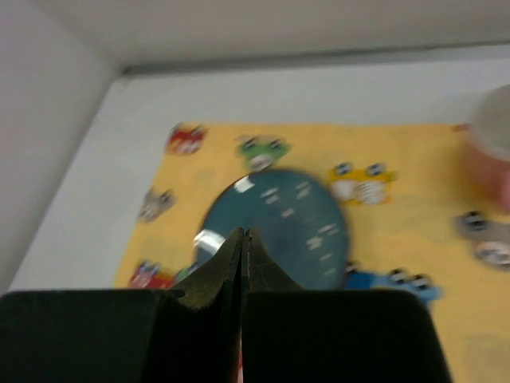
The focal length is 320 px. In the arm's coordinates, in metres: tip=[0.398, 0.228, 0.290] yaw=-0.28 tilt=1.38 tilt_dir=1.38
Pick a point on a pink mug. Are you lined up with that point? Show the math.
Pink mug: at (488, 151)
Spot straight below the gripper: (346, 308)
Error right in the picture ≈ 0.171 m
Error up in the picture ≈ 0.135 m
Picture right, in the arm's axes = (cos(yaw), sin(yaw)) = (cos(-0.28), sin(-0.28)) = (0.961, -0.276)
Picture up, in the arm's axes = (-sin(yaw), cos(yaw)) = (0.276, 0.961)
Move = error right × picture right + error up × picture up = 0.171 × (0.961, -0.276) + 0.135 × (0.276, 0.961) = (0.202, 0.083) m
Goal = tip + move = (0.398, 0.228) + (0.202, 0.083) = (0.600, 0.311) m
Distance to move = √(0.202² + 0.083²) = 0.218 m
Lined up (within 0.02 m)? 0.218 ≥ 0.02, so no
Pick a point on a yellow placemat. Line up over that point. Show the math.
Yellow placemat: at (408, 233)
Spot straight below the gripper: (346, 308)
Error right in the picture ≈ 0.081 m
Error up in the picture ≈ 0.075 m
Picture right, in the arm's axes = (cos(yaw), sin(yaw)) = (cos(-0.28), sin(-0.28)) = (0.961, -0.276)
Picture up, in the arm's axes = (-sin(yaw), cos(yaw)) = (0.276, 0.961)
Move = error right × picture right + error up × picture up = 0.081 × (0.961, -0.276) + 0.075 × (0.276, 0.961) = (0.099, 0.050) m
Goal = tip + move = (0.398, 0.228) + (0.099, 0.050) = (0.497, 0.278) m
Distance to move = √(0.099² + 0.050²) = 0.111 m
Already lined up (within 0.02 m)? 0.111 ≥ 0.02, so no
